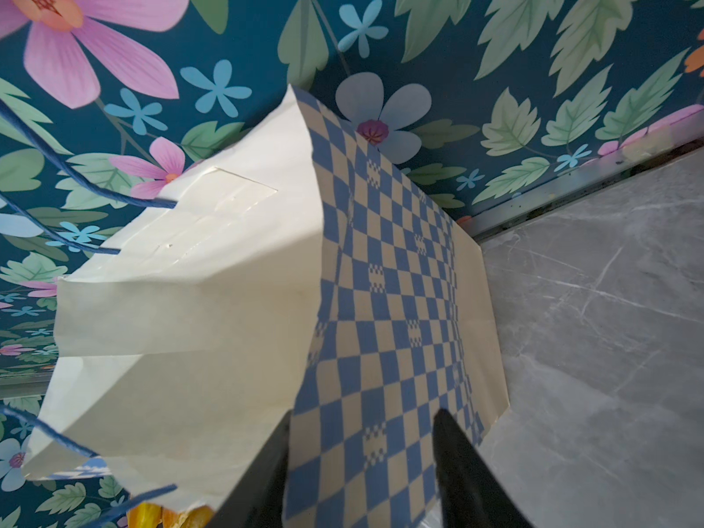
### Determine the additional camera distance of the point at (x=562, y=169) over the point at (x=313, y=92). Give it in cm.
~11.7 cm.

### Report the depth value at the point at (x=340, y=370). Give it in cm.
~9.7 cm.

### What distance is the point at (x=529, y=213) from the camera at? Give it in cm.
~31.2 cm.

